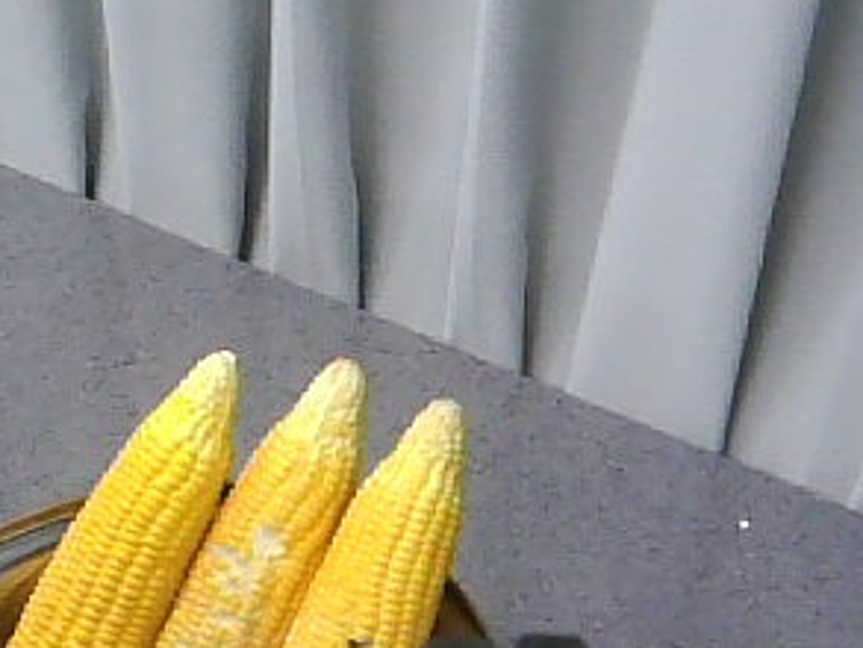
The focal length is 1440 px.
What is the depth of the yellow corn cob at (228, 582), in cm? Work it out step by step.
Real span ≈ 4.1 cm
Endpoints: (191, 567), (292, 609)
Apparent span = sqrt((292 - 191)^2 + (609 - 567)^2) = 109 px
Distance = focal length * real span / apparent span = 1440 * 4.1 / 109 = 54.2 cm
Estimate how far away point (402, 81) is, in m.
0.834
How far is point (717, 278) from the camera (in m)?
0.763
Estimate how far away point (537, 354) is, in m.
0.869
